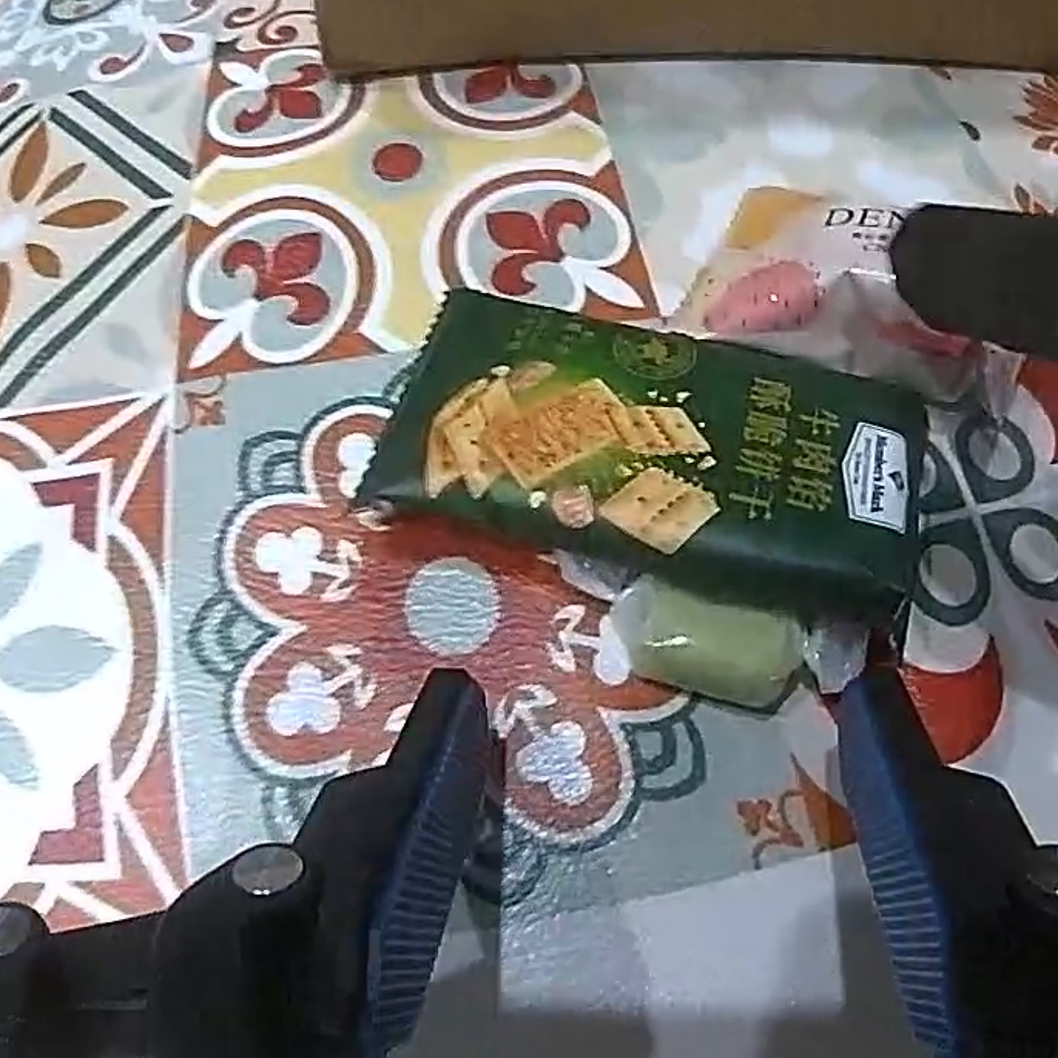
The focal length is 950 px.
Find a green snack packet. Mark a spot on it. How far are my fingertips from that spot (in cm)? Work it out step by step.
Where the fingertips would meet: at (661, 698), depth ≈ 13.1 cm
Green snack packet: at (754, 478), depth ≈ 14.0 cm
Ahead = object depth - fingertip depth = 14.0 - 13.1 = 0.9 cm
Right of the fingertips ≈ 1.4 cm
Down from the fingertips ≈ -3.1 cm
Straight-line distance = sqrt(ahead^2 + right^2 + down^2) = sqrt(0.9^2 + 1.4^2 + (-3.1)^2) = 3.5 cm
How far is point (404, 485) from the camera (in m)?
0.14
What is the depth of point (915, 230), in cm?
12.5
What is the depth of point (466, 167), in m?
0.19
